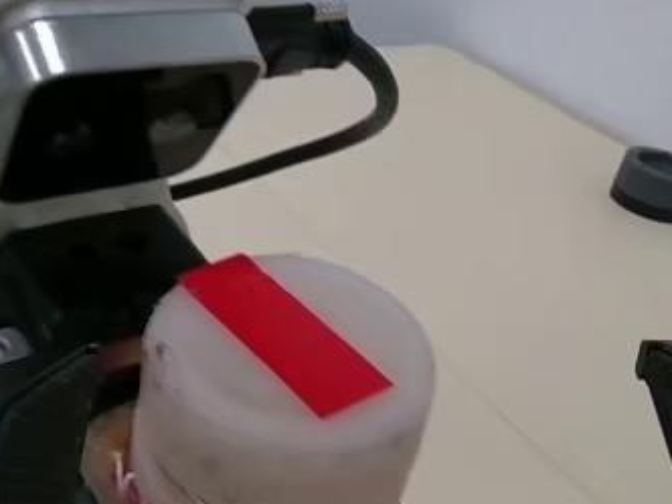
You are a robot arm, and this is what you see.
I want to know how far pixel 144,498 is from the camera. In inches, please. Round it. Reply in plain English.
Estimated at 4 inches.

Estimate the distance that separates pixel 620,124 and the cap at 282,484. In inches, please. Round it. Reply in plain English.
roughly 28 inches

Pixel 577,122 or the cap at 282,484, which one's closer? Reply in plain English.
Going with the cap at 282,484.

